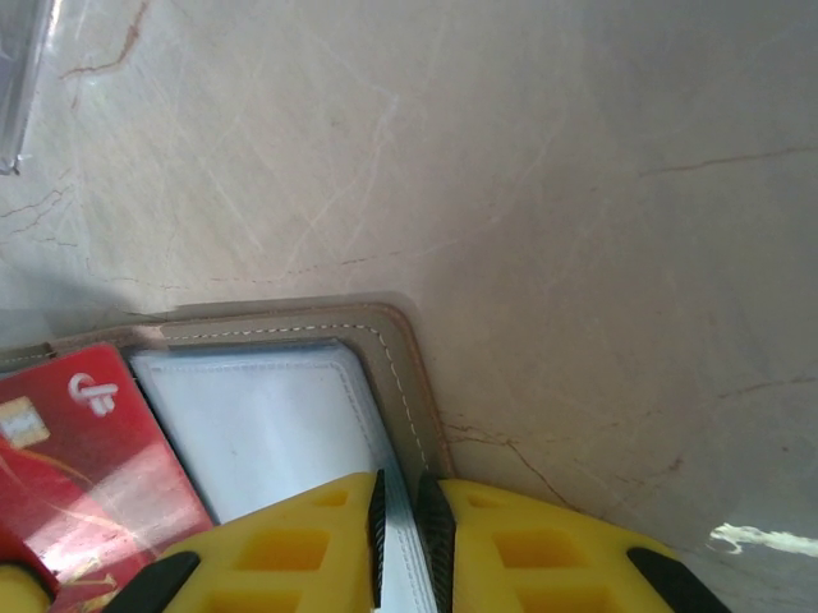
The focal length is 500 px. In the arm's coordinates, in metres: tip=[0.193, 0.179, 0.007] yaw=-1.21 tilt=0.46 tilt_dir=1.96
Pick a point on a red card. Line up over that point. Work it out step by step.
Red card: pixel (79, 475)
Going straight down, the gripper lands at: (410, 497)
Offset right in the image ≈ -0.076 m
Offset up in the image ≈ -0.013 m, after correcting for the viewing angle (in raw pixels, the point is above the landing spot)
Image right, in the arm's axes = (cos(yaw), sin(yaw)) = (cos(-1.21), sin(-1.21)) = (0.353, -0.936)
Image up, in the arm's axes = (-sin(yaw), cos(yaw)) = (0.936, 0.353)
Move = offset right · image right + offset up · image up = -0.076 · (0.353, -0.936) + (-0.013) · (0.936, 0.353) = (-0.039, 0.067) m
Goal = tip + move = (0.193, 0.179) + (-0.039, 0.067) = (0.154, 0.246) m
Distance to move = √((-0.039)² + 0.067²) = 0.078 m
Lined up before moving (within 0.02 m)? 0.078 ≥ 0.02, so no
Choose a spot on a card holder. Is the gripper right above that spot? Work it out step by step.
Card holder: pixel (409, 373)
Going straight down, the gripper lands at: (410, 497)
Offset right in the image ≈ -0.001 m
Offset up in the image ≈ 0.026 m
Image right, in the arm's axes = (cos(yaw), sin(yaw)) = (cos(-1.21), sin(-1.21)) = (0.353, -0.936)
Image up, in the arm's axes = (-sin(yaw), cos(yaw)) = (0.936, 0.353)
Move = offset right · image right + offset up · image up = -0.001 · (0.353, -0.936) + 0.026 · (0.936, 0.353) = (0.024, 0.010) m
Goal = tip + move = (0.193, 0.179) + (0.024, 0.010) = (0.217, 0.189) m
Distance to move = √(0.024² + 0.010²) = 0.026 m
Lined up (within 0.02 m)? 0.026 ≥ 0.02, so no
